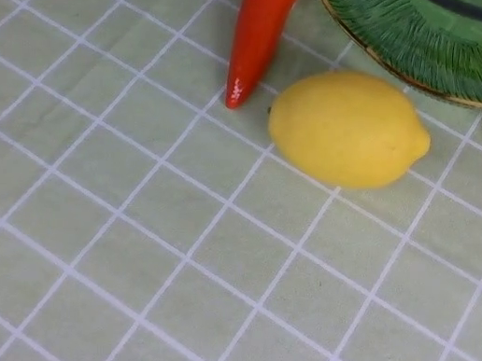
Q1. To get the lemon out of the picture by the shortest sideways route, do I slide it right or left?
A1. right

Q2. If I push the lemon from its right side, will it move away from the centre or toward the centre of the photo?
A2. toward the centre

